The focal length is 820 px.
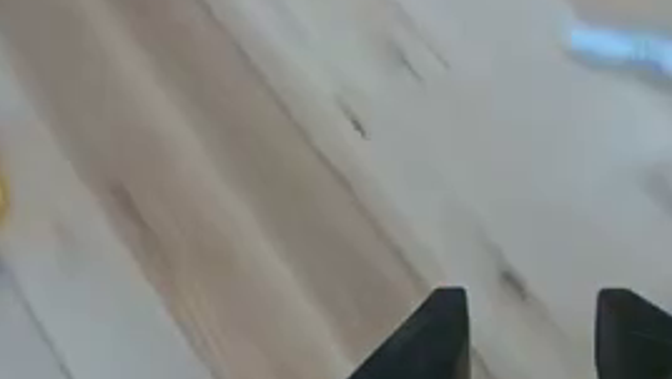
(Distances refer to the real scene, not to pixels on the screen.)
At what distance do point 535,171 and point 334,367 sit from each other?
92mm

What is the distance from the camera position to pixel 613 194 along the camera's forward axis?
24.7cm

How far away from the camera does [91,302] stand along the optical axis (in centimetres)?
30.6

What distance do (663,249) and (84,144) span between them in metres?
0.210

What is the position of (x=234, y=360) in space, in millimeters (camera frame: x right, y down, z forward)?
(-33, 58, 284)

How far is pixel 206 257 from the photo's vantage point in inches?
11.53

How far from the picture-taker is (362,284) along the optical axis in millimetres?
272

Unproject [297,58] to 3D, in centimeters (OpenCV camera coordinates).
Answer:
(-1.3, -4.6, 29.1)

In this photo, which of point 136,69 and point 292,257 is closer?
point 292,257

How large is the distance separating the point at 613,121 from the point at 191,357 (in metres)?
0.163

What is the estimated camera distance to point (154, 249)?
300 mm

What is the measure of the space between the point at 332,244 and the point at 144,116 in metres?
0.088

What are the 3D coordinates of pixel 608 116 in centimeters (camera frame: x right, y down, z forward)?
(8.7, -2.3, 25.0)

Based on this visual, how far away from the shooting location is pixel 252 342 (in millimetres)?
283

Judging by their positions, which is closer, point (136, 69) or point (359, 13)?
point (359, 13)

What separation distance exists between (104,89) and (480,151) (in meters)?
0.145

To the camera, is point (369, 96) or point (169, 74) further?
point (169, 74)

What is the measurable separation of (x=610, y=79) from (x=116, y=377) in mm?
198

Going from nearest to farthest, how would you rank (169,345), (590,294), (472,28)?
(590,294) < (472,28) < (169,345)

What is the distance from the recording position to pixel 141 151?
1.010ft

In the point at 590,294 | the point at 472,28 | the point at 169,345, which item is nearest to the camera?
the point at 590,294

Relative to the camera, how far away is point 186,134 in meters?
0.302

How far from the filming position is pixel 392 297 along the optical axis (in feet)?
0.878
